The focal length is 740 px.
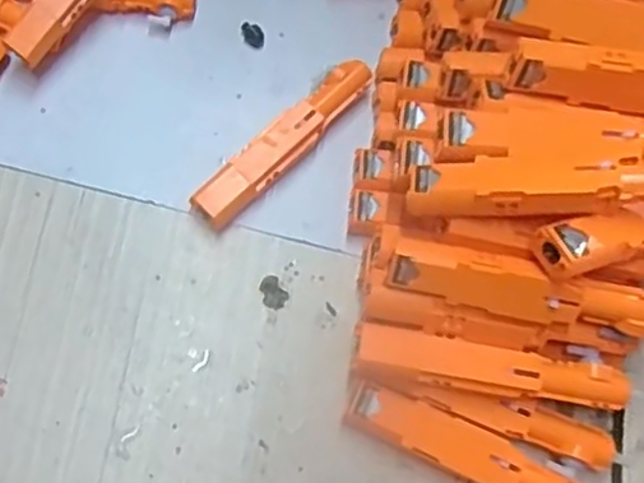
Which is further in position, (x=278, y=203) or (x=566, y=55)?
(x=278, y=203)

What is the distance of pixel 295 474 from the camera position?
0.372 meters

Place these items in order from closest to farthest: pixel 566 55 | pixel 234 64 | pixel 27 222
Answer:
pixel 566 55, pixel 27 222, pixel 234 64

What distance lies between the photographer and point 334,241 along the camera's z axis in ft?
1.331

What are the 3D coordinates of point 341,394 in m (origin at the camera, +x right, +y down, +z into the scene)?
(0.006, 0.077, 0.386)

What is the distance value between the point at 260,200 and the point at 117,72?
116 millimetres

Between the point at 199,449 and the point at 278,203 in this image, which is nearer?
the point at 199,449

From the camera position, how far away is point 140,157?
405mm

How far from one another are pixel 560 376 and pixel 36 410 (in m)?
0.249

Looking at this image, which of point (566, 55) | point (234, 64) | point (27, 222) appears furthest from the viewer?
point (234, 64)

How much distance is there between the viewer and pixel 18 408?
13.99 inches

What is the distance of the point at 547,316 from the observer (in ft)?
1.157

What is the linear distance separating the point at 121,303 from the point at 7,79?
0.151m

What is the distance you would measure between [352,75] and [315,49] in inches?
1.61

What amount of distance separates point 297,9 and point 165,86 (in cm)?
9.2

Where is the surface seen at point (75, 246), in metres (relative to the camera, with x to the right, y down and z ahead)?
(-0.134, 0.003, 0.384)

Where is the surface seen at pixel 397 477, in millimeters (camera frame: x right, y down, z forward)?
(33, 114, 378)

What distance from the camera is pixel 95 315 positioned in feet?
1.232

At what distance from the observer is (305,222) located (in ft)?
1.333

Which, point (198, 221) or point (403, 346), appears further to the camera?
point (198, 221)

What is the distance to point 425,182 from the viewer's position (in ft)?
1.120

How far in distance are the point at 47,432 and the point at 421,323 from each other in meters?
0.189

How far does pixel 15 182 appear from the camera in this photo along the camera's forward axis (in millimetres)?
389
